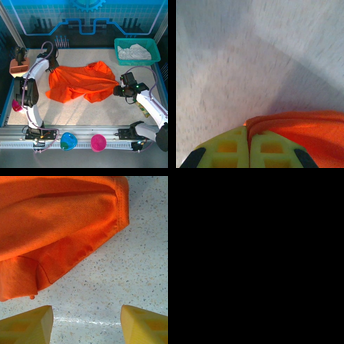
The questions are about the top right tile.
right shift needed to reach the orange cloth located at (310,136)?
Yep.
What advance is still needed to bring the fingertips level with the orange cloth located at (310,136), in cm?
6.9
